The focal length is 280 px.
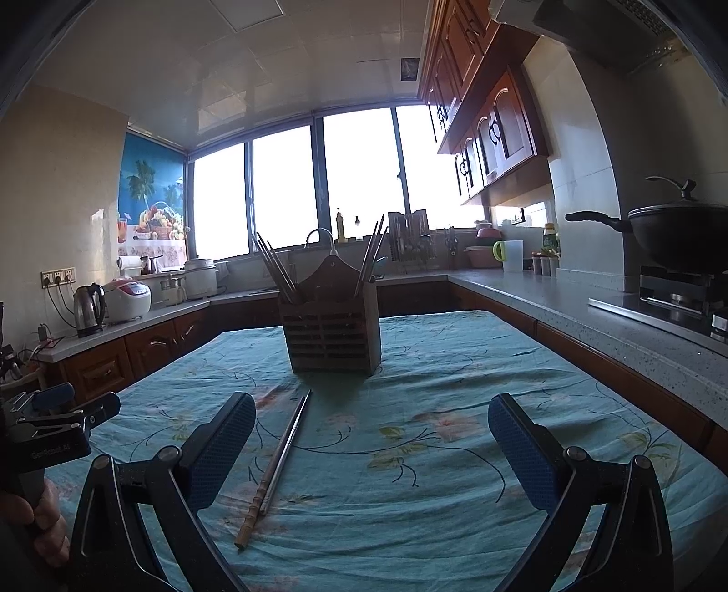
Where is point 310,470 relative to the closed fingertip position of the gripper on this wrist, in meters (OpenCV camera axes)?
(-0.053, 0.101, 0.084)

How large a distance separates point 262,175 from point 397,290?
1674 mm

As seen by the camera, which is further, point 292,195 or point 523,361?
point 292,195

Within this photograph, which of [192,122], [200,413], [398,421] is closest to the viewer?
[398,421]

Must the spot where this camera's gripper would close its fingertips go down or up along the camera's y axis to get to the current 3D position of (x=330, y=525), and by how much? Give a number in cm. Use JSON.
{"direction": "down", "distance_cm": 10.9}

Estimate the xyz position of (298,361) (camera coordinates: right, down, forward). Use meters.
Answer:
(-0.117, 0.081, 0.448)

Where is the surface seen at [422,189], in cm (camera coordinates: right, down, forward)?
(42.0, -97.4, 204.4)

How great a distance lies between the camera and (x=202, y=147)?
2.028 metres

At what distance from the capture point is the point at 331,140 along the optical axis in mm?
2021

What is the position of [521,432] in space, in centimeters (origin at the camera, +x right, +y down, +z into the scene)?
(4.9, 3.9, 7.5)

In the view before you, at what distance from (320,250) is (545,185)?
5.044ft

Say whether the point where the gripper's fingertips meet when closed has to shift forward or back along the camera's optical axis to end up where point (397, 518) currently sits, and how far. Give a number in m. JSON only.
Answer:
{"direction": "forward", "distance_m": 0.023}

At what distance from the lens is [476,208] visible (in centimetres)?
201.2

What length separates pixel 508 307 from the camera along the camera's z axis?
660 millimetres

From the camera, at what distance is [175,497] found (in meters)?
0.044

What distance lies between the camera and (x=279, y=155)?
6.812ft

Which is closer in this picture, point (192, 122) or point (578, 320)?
point (578, 320)

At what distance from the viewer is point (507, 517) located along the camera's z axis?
0.131m

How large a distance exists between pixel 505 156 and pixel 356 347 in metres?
1.110

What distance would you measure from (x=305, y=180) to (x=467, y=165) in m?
1.292

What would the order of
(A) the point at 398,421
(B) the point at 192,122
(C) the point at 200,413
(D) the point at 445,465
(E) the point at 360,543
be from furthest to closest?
(B) the point at 192,122
(C) the point at 200,413
(A) the point at 398,421
(D) the point at 445,465
(E) the point at 360,543

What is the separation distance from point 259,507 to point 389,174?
2.268 m

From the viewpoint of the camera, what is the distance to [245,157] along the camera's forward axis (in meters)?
2.069

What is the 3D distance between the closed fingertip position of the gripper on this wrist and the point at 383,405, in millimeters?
205

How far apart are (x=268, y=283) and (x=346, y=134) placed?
4.586 feet

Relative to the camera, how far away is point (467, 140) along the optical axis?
140.2 centimetres
